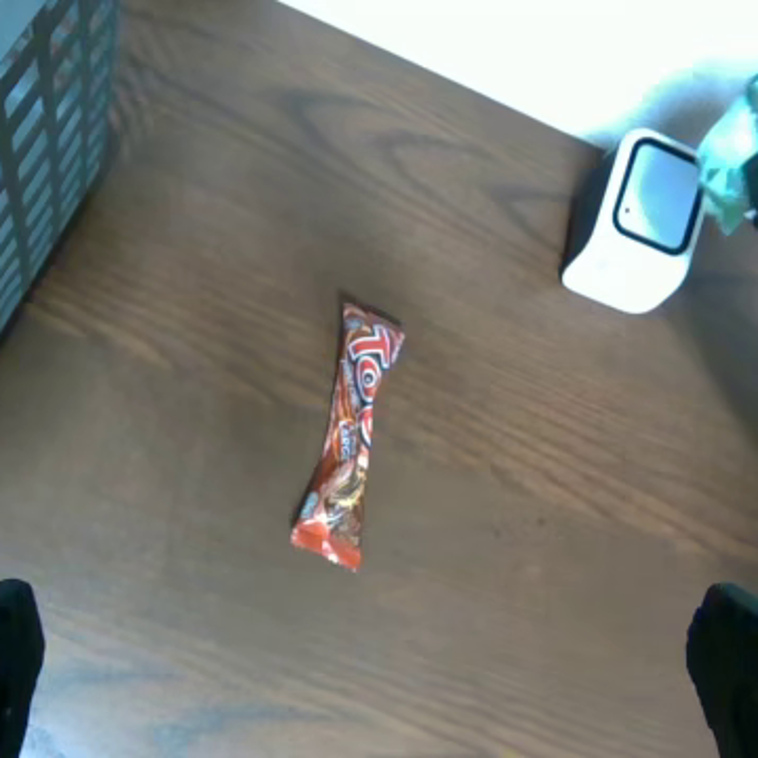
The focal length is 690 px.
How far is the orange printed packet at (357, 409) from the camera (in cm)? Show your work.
Physical span ≈ 17.1 cm
Endpoints: (324, 554), (379, 316)
Span in the image = √((379 - 324)² + (554 - 316)²) = 244 px
Distance = focal length · physical span / span in the image = 690 · 17.1 / 244 = 48.4 cm
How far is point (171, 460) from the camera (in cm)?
45.3
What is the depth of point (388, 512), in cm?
48.3
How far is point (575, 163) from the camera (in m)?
0.638
